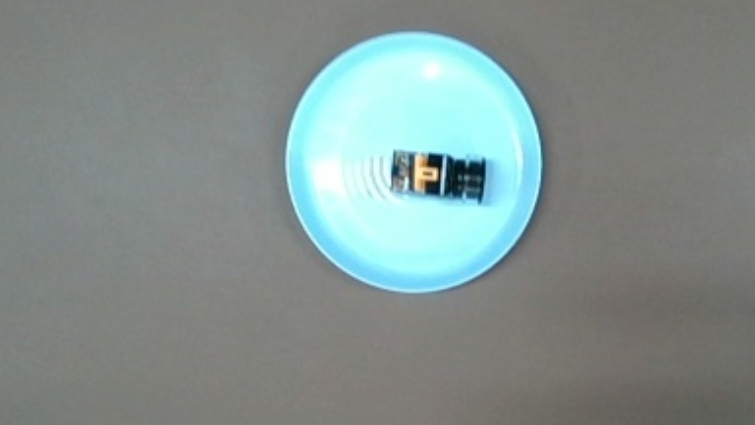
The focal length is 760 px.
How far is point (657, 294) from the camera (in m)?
0.585
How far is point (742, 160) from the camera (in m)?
0.575
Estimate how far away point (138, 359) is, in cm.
58.3
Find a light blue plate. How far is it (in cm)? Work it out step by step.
Location: (402, 91)
Edges: (414, 32), (414, 292)
Size in pixels = 292 - 32 = 260 px
True size ~ 18.7 cm
Depth = focal length * true size / size in pixels = 760 * 18.7 / 260 = 54.7 cm
